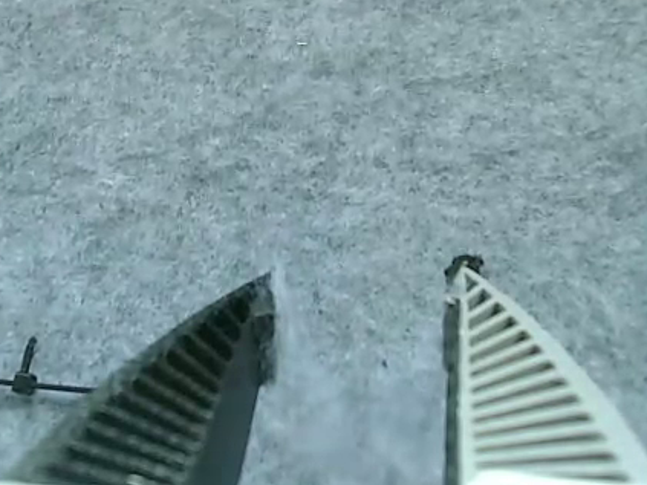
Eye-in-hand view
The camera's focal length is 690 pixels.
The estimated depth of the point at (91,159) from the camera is 19.3 cm.
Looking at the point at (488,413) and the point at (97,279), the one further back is the point at (97,279).
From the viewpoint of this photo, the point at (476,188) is 17.7 cm away.
